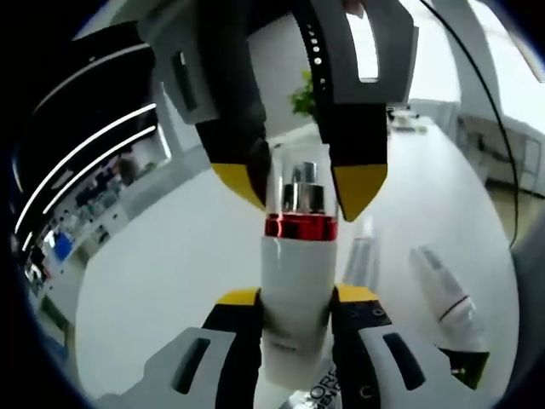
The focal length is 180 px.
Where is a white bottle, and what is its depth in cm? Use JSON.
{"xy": [300, 239], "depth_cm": 8.3}
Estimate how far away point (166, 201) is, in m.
0.663
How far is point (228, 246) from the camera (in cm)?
28.8
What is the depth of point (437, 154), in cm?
39.5
